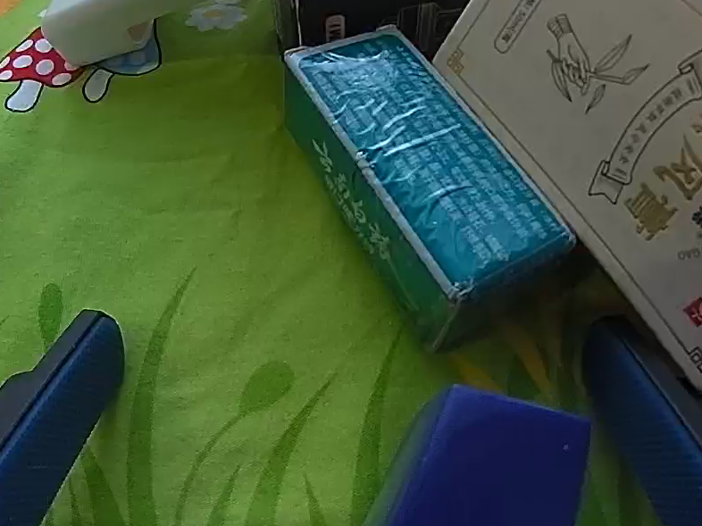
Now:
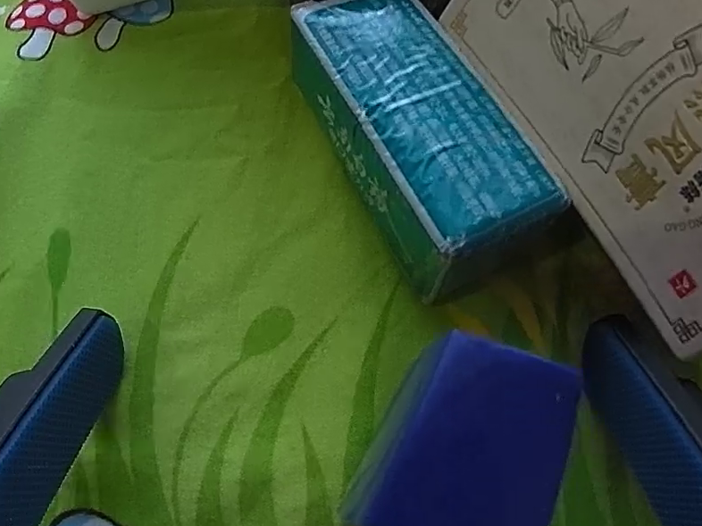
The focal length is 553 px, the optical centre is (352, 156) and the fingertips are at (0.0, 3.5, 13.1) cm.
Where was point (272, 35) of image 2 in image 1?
[262, 83]
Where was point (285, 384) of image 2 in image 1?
[287, 440]
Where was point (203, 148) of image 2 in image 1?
[195, 200]
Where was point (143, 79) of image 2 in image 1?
[132, 130]
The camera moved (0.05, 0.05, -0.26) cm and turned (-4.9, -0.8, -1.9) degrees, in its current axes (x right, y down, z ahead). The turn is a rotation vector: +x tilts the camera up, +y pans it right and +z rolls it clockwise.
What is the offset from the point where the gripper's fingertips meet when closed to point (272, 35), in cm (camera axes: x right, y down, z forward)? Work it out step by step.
In image 1: (262, 83)
Lens distortion: small
With the camera's turn undone = (262, 83) rotated by (4.9, 0.8, 1.9) degrees = (272, 32)
Disparity in y = 32 - 35 = -3 px, too small to triangulate
Estimated depth ≈ 16.0 cm
Right of the camera = (x - centre x) × depth / focal length = (272 - 352) × 16.0 / 553 = -2.3 cm
Down from the camera = (y - centre y) × depth / focal length = (35 - 156) × 16.0 / 553 = -3.5 cm
Offset = (right, down, depth) - fingertips = (-2.3, -3.5, 16.0) - (0.0, 3.5, 13.1) = (-2.3, -7.0, 2.9) cm
Would the fingertips close on that exact spot? no
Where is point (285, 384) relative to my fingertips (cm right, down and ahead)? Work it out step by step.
In image 1: (287, 440)
Lens distortion: too large to triangulate
Estimated depth ≈ 10.6 cm
Right of the camera ≈ -1.4 cm
Down from the camera ≈ 4.7 cm
Offset = (right, down, depth) - fingertips = (-1.4, 4.7, 10.6) - (0.0, 3.5, 13.1) = (-1.4, 1.2, -2.5) cm
Would the fingertips close on that exact spot? maybe
